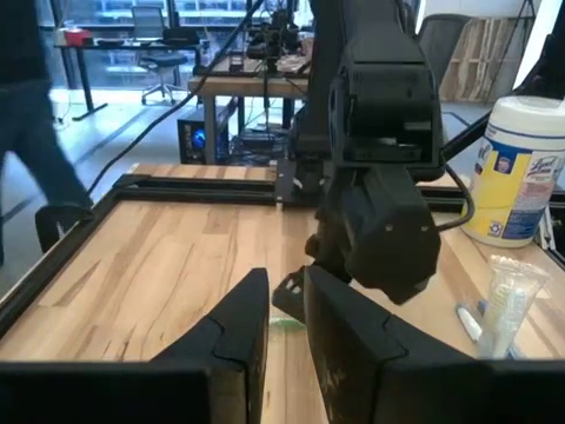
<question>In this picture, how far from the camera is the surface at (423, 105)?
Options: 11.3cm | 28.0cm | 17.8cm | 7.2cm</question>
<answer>28.0cm</answer>
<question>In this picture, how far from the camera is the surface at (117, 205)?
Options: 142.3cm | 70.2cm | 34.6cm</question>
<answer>70.2cm</answer>
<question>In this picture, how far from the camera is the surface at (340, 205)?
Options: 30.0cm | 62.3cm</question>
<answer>30.0cm</answer>
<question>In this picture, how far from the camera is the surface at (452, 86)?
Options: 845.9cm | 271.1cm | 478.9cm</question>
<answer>478.9cm</answer>
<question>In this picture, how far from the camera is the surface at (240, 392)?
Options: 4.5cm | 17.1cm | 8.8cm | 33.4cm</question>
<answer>4.5cm</answer>
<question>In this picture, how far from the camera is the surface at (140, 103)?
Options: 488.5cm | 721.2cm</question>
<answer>488.5cm</answer>
